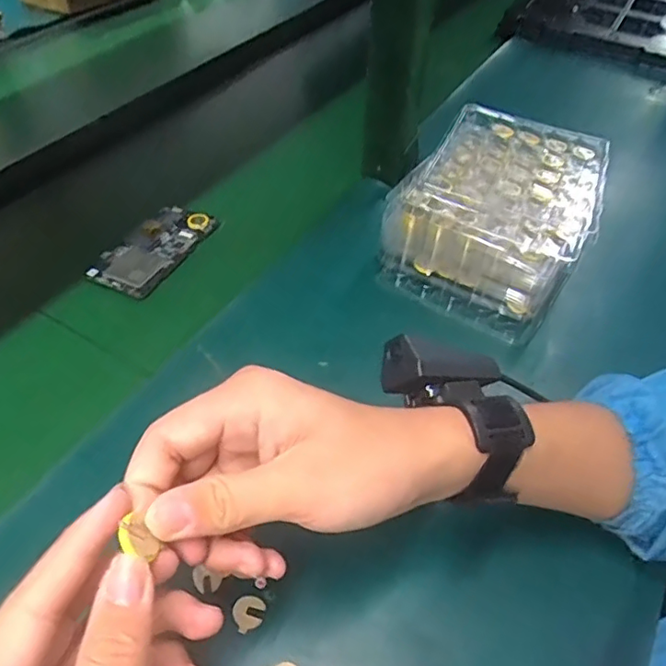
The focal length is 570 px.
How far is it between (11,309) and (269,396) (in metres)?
1.067

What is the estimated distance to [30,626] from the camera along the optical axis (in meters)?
0.195

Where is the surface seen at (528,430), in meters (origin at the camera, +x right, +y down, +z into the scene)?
(0.100, 0.050, 0.292)

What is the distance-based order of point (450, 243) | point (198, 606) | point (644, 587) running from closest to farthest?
point (198, 606) < point (644, 587) < point (450, 243)

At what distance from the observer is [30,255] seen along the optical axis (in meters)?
1.099

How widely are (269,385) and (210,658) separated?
0.158 metres

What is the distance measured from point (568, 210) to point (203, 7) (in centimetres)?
103.7

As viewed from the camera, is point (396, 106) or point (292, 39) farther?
point (292, 39)

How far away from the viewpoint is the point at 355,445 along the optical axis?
25.6 centimetres

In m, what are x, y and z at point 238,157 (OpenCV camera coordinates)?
(-0.174, -0.323, 1.048)

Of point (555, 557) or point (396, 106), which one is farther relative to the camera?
point (396, 106)

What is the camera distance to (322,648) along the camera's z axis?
308 mm

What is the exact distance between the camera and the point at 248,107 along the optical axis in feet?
3.143

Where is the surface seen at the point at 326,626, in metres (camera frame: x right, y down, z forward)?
(-0.004, 0.163, 0.315)

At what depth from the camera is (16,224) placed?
1062mm

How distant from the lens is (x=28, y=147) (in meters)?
0.979

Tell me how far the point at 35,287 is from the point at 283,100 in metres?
0.620

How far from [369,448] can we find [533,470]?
0.332ft

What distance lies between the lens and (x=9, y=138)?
3.143 ft

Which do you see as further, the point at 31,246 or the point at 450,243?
the point at 31,246

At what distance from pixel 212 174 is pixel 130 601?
3.179 ft

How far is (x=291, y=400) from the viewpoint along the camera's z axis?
25.7 cm

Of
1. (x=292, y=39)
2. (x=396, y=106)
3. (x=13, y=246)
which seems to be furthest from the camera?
(x=13, y=246)
